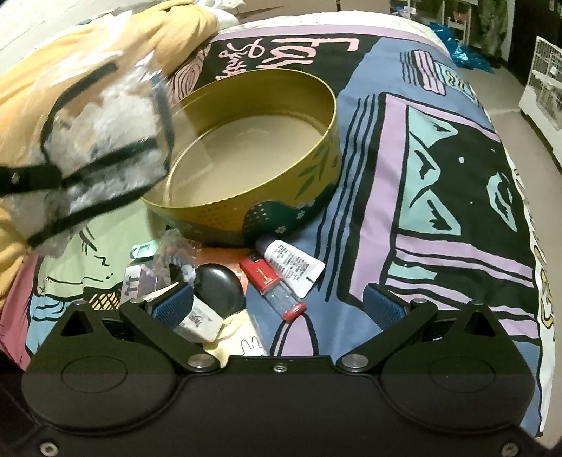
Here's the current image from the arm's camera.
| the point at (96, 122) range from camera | 5.6 in |
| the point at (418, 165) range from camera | 11.0 in |
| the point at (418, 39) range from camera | 19.7 in |
